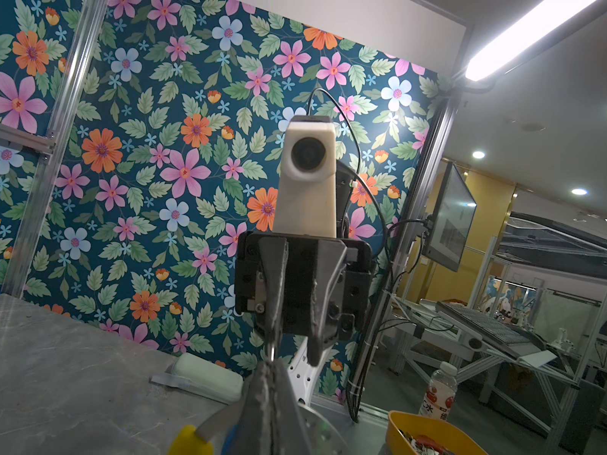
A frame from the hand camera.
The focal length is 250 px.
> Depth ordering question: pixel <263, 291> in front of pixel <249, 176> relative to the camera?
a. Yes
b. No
a. Yes
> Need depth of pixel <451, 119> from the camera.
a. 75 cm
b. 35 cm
a. 75 cm
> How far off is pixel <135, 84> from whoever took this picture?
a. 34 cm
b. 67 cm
b. 67 cm
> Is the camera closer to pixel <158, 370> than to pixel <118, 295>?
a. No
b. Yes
b. Yes
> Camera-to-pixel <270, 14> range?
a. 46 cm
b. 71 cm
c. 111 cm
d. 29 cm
b. 71 cm
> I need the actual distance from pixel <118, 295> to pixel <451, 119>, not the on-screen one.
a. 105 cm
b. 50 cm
a. 105 cm
